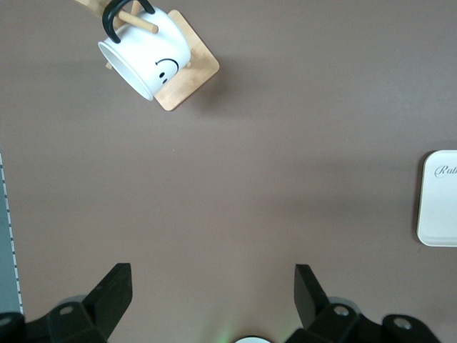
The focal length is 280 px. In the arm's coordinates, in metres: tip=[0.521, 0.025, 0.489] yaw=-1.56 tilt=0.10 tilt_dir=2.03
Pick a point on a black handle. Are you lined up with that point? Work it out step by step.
Black handle: at (108, 25)
Going straight down, the gripper lands at: (246, 172)
Error right in the image ≈ -0.144 m
Error up in the image ≈ 0.215 m
Image right, in the arm's axes = (cos(yaw), sin(yaw)) = (cos(-1.56), sin(-1.56)) = (0.011, -1.000)
Image up, in the arm's axes = (-sin(yaw), cos(yaw)) = (1.000, 0.011)
Move = error right × image right + error up × image up = -0.144 × (0.011, -1.000) + 0.215 × (1.000, 0.011) = (0.213, 0.146) m
Goal = tip + move = (0.521, 0.025) + (0.213, 0.146) = (0.734, 0.171) m
Length of the move = √(0.213² + 0.146²) = 0.258 m
Lined up (within 0.02 m)? 0.258 ≥ 0.02, so no
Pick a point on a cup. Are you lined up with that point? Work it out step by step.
Cup: at (146, 57)
Going straight down, the gripper lands at: (246, 172)
Error right in the image ≈ -0.108 m
Error up in the image ≈ 0.182 m
Image right, in the arm's axes = (cos(yaw), sin(yaw)) = (cos(-1.56), sin(-1.56)) = (0.011, -1.000)
Image up, in the arm's axes = (-sin(yaw), cos(yaw)) = (1.000, 0.011)
Move = error right × image right + error up × image up = -0.108 × (0.011, -1.000) + 0.182 × (1.000, 0.011) = (0.181, 0.110) m
Goal = tip + move = (0.521, 0.025) + (0.181, 0.110) = (0.702, 0.135) m
Length of the move = √(0.181² + 0.110²) = 0.212 m
Lined up (within 0.02 m)? 0.212 ≥ 0.02, so no
